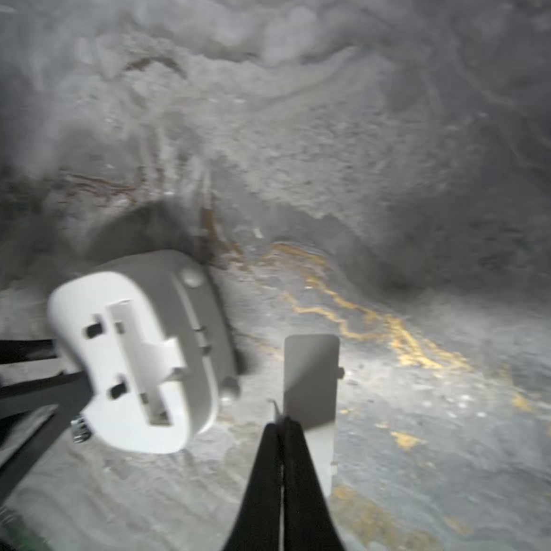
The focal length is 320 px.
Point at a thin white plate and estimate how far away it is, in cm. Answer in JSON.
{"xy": [310, 372], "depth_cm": 9.0}
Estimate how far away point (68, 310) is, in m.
0.17
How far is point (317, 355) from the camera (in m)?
0.09
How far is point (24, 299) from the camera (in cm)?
27.4
